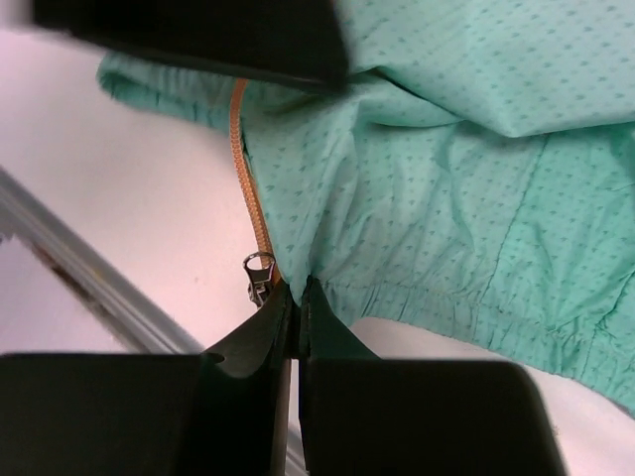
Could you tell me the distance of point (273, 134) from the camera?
0.138 meters

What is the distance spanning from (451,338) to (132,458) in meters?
0.209

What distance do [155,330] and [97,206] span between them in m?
0.099

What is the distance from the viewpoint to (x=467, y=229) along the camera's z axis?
0.197 metres

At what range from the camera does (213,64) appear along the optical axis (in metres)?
0.095

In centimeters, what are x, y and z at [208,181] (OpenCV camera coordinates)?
(-7.0, -4.0, 25.0)

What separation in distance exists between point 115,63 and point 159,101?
31mm

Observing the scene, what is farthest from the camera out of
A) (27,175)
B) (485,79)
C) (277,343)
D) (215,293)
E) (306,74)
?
(27,175)

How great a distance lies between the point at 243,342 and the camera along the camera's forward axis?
84 mm

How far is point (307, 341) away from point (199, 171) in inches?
7.63

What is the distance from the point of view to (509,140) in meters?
0.192

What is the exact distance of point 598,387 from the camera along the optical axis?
0.188m

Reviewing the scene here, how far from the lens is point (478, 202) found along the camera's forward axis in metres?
0.197

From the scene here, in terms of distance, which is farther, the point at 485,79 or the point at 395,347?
the point at 395,347

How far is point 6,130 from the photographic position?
298mm

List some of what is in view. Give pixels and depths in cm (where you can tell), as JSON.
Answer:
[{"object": "zipper tape", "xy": [249, 178], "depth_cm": 14.0}, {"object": "metal zipper slider", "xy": [260, 273]}, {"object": "teal hem", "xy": [437, 298], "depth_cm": 20.5}]

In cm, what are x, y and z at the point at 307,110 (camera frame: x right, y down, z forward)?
(-0.4, -4.8, 13.9)
